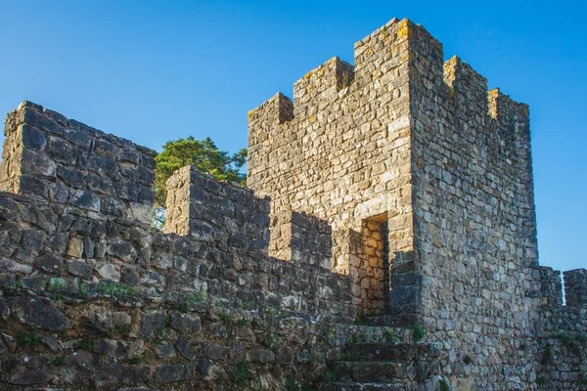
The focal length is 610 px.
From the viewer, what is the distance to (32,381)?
4035 millimetres

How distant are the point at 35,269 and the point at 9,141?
1251mm

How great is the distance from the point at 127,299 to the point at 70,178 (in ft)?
4.63

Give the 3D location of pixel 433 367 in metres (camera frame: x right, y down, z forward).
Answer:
(1.65, 2.01, 7.12)

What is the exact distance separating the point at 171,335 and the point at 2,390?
142 centimetres

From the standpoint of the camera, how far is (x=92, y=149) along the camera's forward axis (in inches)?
226

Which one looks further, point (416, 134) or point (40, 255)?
point (416, 134)

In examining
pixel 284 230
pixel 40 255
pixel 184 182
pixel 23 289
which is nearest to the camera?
pixel 23 289

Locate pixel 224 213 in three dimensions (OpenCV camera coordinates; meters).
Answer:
(-0.82, 0.22, 7.27)

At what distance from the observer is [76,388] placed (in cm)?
428

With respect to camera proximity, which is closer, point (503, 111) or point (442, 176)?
point (442, 176)

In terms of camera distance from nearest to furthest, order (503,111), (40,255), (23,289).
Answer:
(23,289) < (40,255) < (503,111)

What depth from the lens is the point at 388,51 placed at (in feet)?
33.2

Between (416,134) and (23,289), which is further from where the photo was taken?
(416,134)

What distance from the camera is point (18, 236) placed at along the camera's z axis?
4.85m

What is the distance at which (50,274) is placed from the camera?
16.6 feet

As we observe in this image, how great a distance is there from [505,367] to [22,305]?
28.5 feet

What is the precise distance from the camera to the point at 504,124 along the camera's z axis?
1197 centimetres

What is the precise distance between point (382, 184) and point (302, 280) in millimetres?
2340

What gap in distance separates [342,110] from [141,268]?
18.9 ft

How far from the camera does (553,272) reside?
12172 mm

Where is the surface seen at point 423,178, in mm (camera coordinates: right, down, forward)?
(2017, -266, 9453)

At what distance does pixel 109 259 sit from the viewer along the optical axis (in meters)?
5.62
